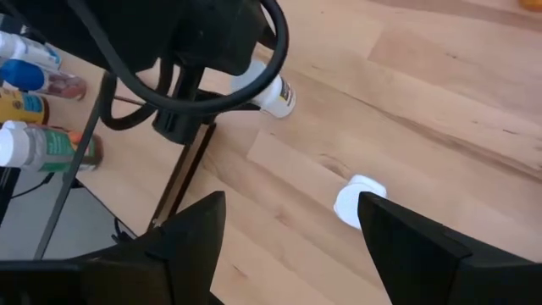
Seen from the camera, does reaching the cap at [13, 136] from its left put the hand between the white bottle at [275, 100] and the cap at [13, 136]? No.
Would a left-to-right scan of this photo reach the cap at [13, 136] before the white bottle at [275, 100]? Yes.
